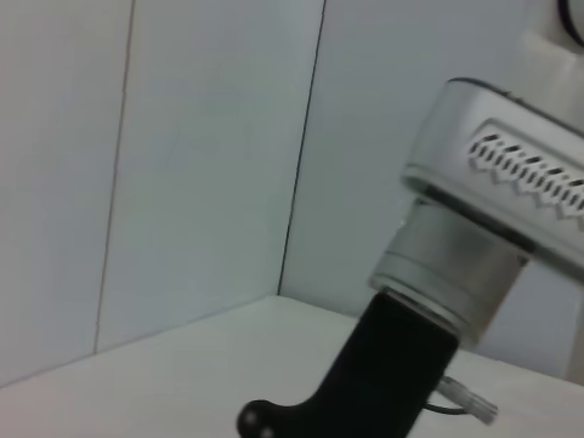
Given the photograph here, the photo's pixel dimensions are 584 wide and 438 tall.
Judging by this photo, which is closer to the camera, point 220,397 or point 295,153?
point 220,397

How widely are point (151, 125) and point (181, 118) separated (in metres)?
0.052

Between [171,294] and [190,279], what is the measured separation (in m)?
0.036

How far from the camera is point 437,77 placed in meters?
0.959

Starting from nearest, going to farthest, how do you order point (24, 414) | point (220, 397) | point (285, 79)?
point (24, 414) → point (220, 397) → point (285, 79)

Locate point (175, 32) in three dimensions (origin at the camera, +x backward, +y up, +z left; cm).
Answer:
(-70.3, 17.8, 11.1)

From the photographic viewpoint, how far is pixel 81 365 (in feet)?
2.236

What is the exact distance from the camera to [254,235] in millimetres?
946

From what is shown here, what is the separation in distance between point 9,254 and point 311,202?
20.80 inches

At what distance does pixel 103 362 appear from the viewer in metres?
0.698

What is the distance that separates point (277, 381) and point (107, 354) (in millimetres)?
170

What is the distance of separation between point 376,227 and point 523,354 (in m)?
0.246

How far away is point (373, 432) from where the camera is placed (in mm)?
329

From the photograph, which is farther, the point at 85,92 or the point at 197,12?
the point at 197,12

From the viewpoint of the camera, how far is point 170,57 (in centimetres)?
70.3

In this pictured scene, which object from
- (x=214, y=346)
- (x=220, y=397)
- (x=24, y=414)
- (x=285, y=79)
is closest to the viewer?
(x=24, y=414)

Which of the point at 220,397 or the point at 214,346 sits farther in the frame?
the point at 214,346

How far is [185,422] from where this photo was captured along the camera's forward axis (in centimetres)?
61.0

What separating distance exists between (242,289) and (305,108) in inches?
10.26

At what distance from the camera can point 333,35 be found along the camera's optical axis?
3.270 ft

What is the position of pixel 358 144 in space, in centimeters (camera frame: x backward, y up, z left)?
(-100.0, 10.0, -8.9)

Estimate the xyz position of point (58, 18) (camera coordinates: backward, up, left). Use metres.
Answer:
(-0.562, 0.153, 0.178)

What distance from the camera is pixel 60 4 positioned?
561mm
